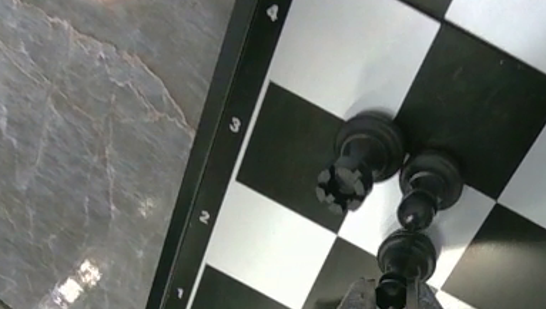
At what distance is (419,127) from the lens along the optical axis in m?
0.145

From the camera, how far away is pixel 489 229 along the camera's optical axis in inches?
5.80

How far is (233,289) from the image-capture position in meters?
0.190

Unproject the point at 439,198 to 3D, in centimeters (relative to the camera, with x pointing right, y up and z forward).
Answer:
(3.9, -1.0, 14.1)

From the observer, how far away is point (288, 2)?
0.148 meters

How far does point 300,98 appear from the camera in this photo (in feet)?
0.511

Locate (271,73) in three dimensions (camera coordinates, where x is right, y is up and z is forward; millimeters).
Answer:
(1, 20, 156)

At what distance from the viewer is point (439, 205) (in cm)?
14.2

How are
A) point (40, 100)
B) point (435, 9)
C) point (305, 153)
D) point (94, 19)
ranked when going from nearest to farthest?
point (435, 9), point (305, 153), point (94, 19), point (40, 100)

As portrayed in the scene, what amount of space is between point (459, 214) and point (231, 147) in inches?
2.47

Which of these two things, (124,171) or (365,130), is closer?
(365,130)

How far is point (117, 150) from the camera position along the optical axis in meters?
0.208

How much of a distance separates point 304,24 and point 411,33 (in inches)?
1.00

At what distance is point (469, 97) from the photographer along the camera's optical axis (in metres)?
0.137

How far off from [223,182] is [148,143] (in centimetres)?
3.7

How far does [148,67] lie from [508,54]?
10.4 cm

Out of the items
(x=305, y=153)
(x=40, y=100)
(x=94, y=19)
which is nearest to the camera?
(x=305, y=153)

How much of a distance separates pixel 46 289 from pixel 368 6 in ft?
0.572

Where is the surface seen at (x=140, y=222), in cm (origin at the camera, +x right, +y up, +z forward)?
(-4.3, -2.3, 21.7)

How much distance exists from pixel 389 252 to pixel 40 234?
139 mm

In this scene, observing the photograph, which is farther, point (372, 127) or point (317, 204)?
point (317, 204)

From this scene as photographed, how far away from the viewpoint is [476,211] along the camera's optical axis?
14.7cm
